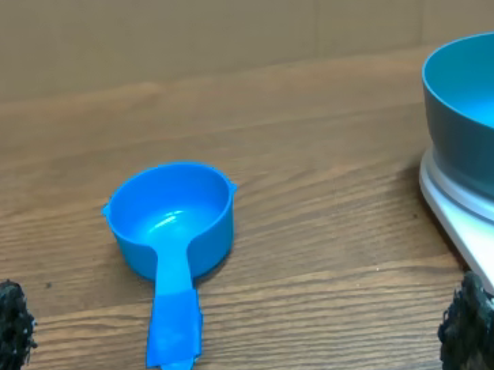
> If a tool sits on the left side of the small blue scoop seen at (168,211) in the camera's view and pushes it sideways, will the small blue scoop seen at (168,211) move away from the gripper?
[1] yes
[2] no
2
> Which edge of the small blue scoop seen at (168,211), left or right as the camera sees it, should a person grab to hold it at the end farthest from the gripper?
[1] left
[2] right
1
